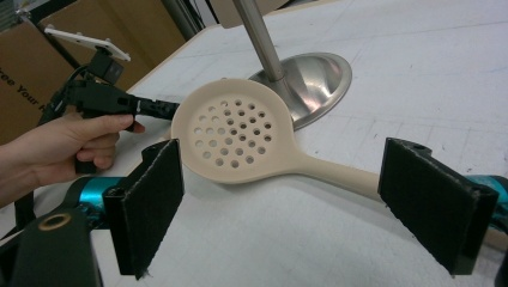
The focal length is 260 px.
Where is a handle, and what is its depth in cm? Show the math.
Location: (358, 181)
Opposite edges: (335, 185), (342, 165)
Size in the image = sqrt((342 - 335)^2 + (185 - 165)^2) = 21 px
True size: about 1.4 cm
Depth = focal length * true size / size in the image = 260 * 1.4 / 21 = 17.3 cm
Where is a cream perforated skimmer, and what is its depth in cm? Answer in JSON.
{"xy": [231, 126], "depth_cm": 22.9}
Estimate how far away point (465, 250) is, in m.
0.064
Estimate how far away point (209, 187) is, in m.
0.227
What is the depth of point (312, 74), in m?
0.262
